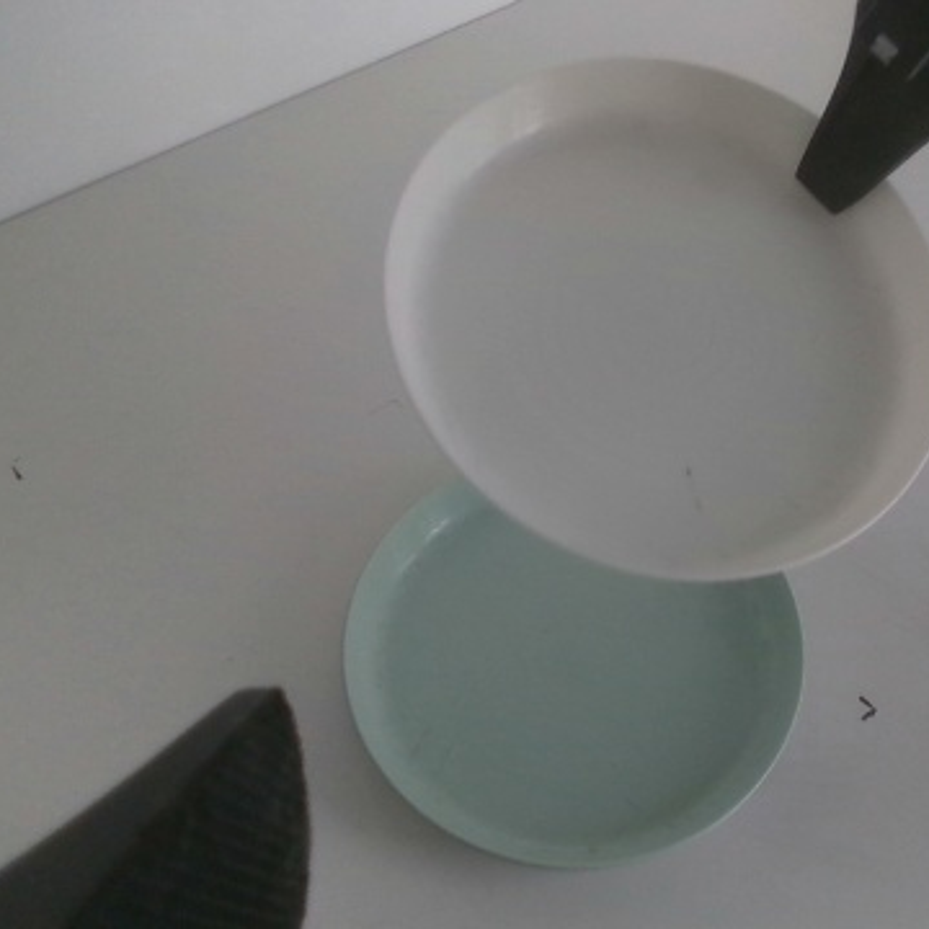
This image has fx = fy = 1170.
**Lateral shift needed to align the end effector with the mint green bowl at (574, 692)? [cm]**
2.7 to the left

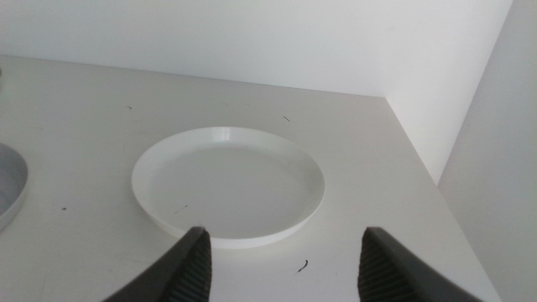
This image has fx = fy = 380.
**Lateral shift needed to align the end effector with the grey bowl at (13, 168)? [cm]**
25.5 to the left

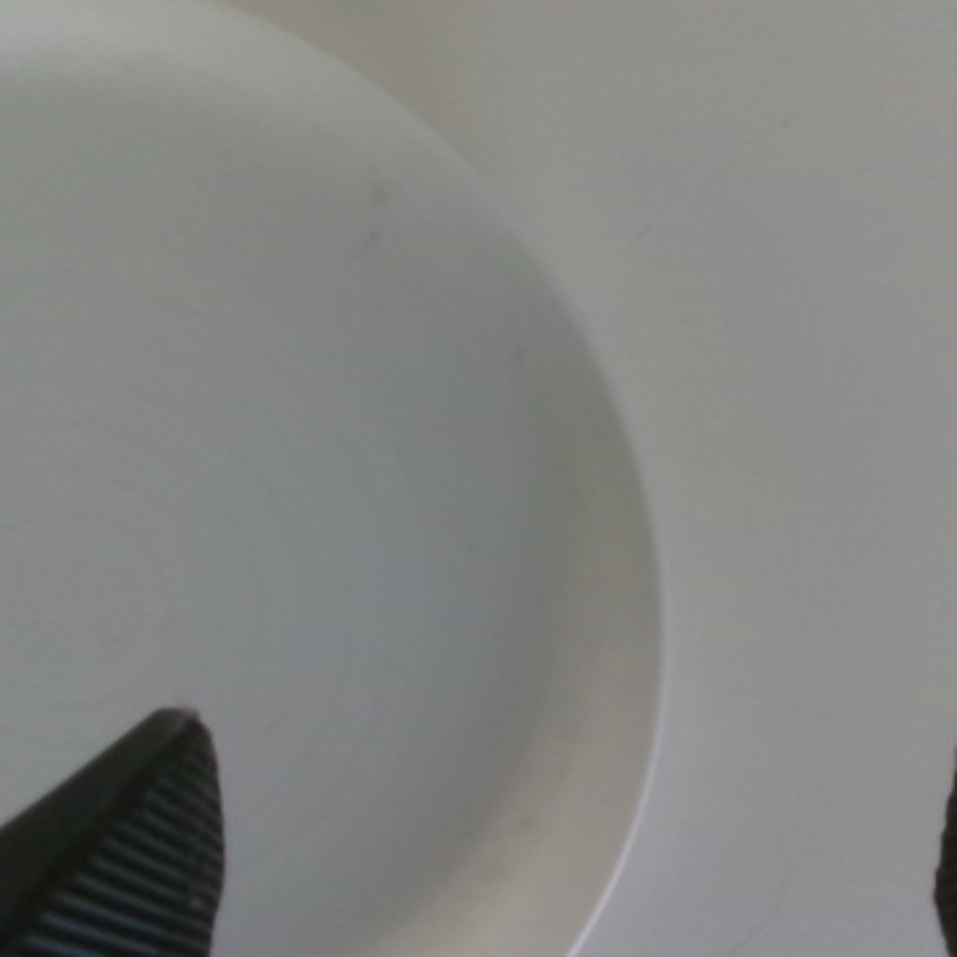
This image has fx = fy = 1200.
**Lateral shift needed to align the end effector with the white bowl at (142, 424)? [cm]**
6.5 to the left

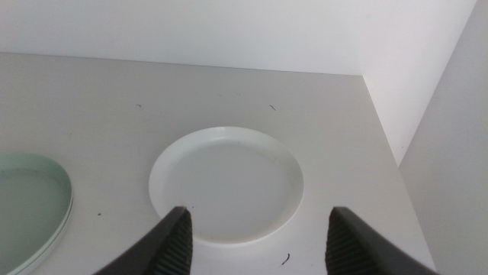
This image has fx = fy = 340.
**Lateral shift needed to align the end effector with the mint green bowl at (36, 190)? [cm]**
25.3 to the left

